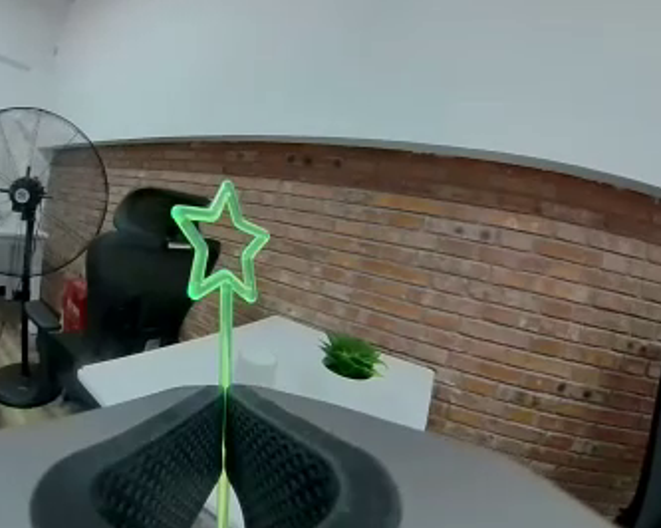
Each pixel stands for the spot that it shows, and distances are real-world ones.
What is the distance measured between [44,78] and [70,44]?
412mm

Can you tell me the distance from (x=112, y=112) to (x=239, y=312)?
138.7cm

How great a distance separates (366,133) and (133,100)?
1.26m

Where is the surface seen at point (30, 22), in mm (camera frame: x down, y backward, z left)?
(-2108, -1224, 2320)

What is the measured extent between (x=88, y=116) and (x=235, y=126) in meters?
1.25

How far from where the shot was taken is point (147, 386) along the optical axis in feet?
1.61

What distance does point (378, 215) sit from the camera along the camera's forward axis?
3.545 feet

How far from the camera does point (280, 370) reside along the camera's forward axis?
755mm

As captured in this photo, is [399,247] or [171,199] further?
[399,247]

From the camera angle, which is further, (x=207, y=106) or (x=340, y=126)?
(x=207, y=106)

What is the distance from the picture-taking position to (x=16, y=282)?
1.71 m

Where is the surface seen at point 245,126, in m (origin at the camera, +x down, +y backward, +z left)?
(-0.535, -1.059, 0.303)

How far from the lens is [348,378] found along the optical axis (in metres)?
0.61

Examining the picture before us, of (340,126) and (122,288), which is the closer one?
(122,288)

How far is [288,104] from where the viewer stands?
101.2 cm

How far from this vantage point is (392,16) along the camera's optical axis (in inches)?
35.37

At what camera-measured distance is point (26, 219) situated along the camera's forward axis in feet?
2.84

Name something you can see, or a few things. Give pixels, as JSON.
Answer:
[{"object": "star stick", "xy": [223, 239]}]
